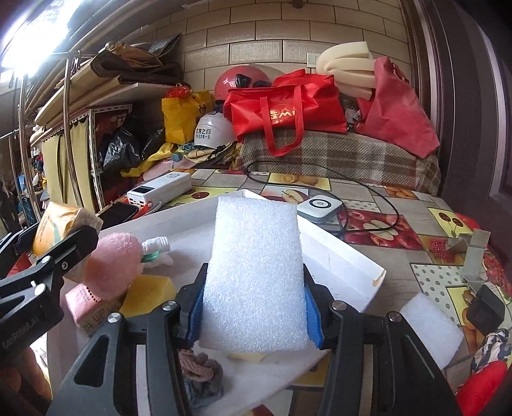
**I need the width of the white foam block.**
50 millimetres.

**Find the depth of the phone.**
292 millimetres.

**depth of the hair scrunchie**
91 millimetres.

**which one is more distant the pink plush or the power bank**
The power bank.

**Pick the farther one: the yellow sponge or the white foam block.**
The yellow sponge.

